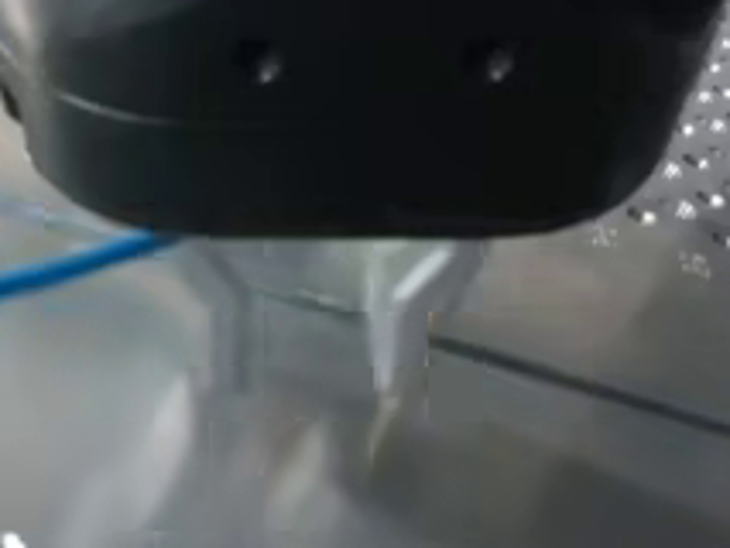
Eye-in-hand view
distance camera to the point at [498, 368] - 181 millimetres
3D distance between the point at [724, 275] and the point at [138, 457] - 146 millimetres
distance to the point at [724, 275] minus distance to the point at [317, 470] - 88 millimetres
estimated depth of the point at [351, 446] - 153 millimetres
measured depth of the point at [46, 488] - 127 millimetres
the point at [138, 457] z distance from camera - 137 millimetres
